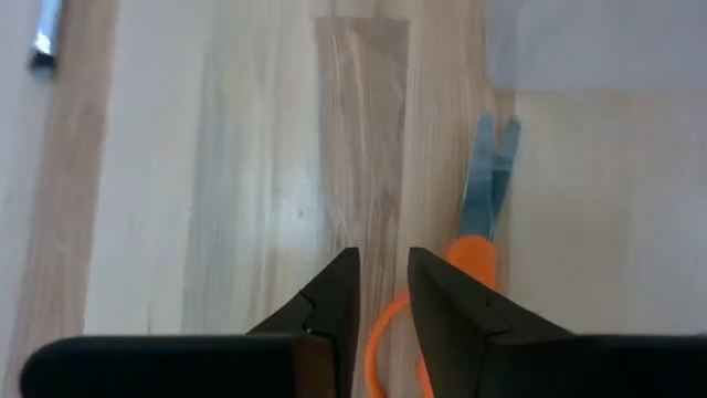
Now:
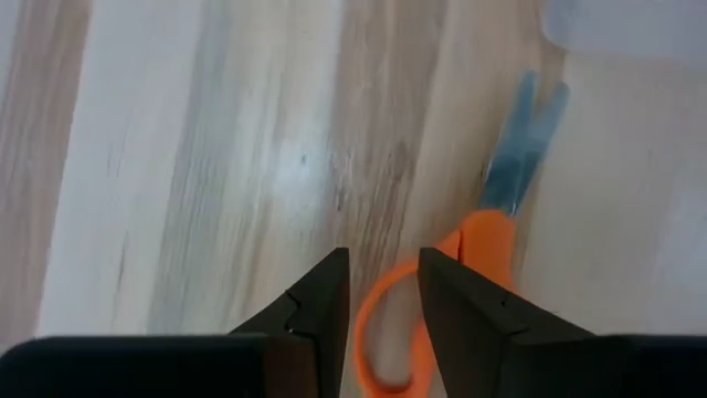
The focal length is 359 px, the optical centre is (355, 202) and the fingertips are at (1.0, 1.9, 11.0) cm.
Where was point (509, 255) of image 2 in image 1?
[493, 275]
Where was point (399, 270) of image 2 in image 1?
[397, 302]
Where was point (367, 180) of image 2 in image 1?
[359, 224]
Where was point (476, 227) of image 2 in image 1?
[460, 253]
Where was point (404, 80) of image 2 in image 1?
[379, 135]
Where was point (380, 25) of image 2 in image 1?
[353, 92]
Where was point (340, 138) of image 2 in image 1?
[331, 192]
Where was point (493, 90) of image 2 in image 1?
[456, 134]
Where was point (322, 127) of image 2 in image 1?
[313, 184]
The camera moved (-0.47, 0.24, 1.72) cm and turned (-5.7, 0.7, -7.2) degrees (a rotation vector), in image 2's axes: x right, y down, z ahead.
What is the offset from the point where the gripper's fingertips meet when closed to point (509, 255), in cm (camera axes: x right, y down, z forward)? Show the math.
Match in image 1: (493, 275)
Lens distortion: small
Corrected for the turn = (493, 275) rotated by (5.7, -0.7, 7.2) degrees = (478, 254)
Parallax in x = 478 - 509 = -31 px
Pixels from centre = 478 - 355 = 123 px
Depth = (focal length * move right - pixels from centre * move ahead) / parallax = (359 * (-0.47) - 123 * 1.72) / (-31) = (-168.73 - 211.56) / (-31) = -380.29 / (-31) = 12.3 cm
Right of the camera = (x - centre x) * depth / focal length = (509 - 355) * 12.3 / 359 = 5.3 cm
Down from the camera = (y - centre y) * depth / focal length = (255 - 202) * 12.3 / 359 = 1.8 cm
From the fingertips = (right, down, depth) - fingertips = (5.3, 1.8, 12.3) - (1.0, 1.9, 11.0) = (4.3, -0.1, 1.3) cm
Between the fingers? maybe
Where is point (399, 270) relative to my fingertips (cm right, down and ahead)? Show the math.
Match in image 1: (397, 302)
Lens distortion: small
Corrected for the turn = (397, 302) rotated by (5.7, -0.7, 7.2) degrees = (381, 268)
Parallax in x = 381 - 399 = -18 px
Pixels from centre = 381 - 355 = 26 px
Depth = (focal length * move right - pixels from centre * move ahead) / parallax = (359 * (-0.47) - 26 * 1.72) / (-18) = (-168.73 - 44.72) / (-18) = -213.45 / (-18) = 11.9 cm
Right of the camera = (x - centre x) * depth / focal length = (399 - 355) * 11.9 / 359 = 1.5 cm
Down from the camera = (y - centre y) * depth / focal length = (270 - 202) * 11.9 / 359 = 2.3 cm
From the fingertips = (right, down, depth) - fingertips = (1.5, 2.3, 11.9) - (1.0, 1.9, 11.0) = (0.5, 0.4, 0.9) cm
Between the fingers? maybe
